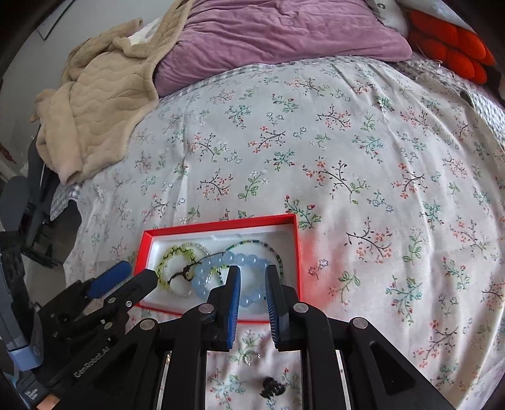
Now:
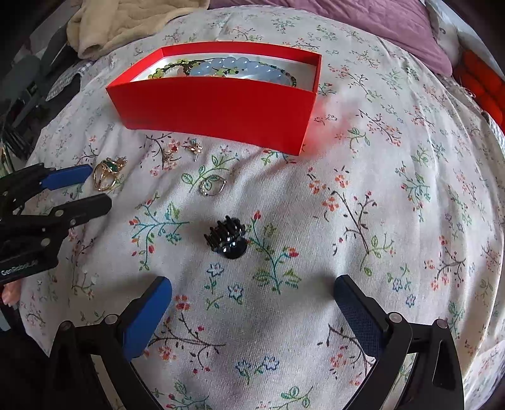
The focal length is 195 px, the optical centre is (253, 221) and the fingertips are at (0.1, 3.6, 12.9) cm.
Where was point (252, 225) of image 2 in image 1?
[285, 376]
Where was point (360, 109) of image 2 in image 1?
[348, 232]
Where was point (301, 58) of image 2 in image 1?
[277, 221]
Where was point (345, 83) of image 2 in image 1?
[326, 194]
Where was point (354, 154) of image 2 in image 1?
[346, 306]
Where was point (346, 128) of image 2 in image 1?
[337, 277]
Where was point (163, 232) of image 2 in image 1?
[232, 389]
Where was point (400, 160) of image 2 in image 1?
[391, 276]
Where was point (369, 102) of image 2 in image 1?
[354, 205]
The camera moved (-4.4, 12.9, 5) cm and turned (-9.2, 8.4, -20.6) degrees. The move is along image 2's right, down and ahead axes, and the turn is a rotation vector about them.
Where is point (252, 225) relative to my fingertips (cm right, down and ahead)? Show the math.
Match in image 1: (285, 376)
Lens distortion: too large to triangulate
Depth by eye: about 12.3 cm
Right of the camera = (x - centre x) * depth / focal length = (252 - 253) * 12.3 / 195 = -0.1 cm
Down from the camera = (y - centre y) * depth / focal length = (225 - 221) * 12.3 / 195 = 0.3 cm
From the fingertips = (right, down, depth) - fingertips = (-0.1, 0.3, 12.3) - (0.1, 3.6, 12.9) = (-0.2, -3.3, -0.6) cm
Between the fingers? no
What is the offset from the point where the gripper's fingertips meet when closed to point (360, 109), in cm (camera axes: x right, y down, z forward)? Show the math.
Match in image 1: (348, 232)
Lens distortion: too large to triangulate
Depth by eye: about 16.0 cm
Right of the camera: about 11.5 cm
Down from the camera: about -12.0 cm
From the fingertips = (right, down, depth) - fingertips = (11.5, -12.0, 16.0) - (0.1, 3.6, 12.9) = (11.4, -15.6, 3.1) cm
Between the fingers? no
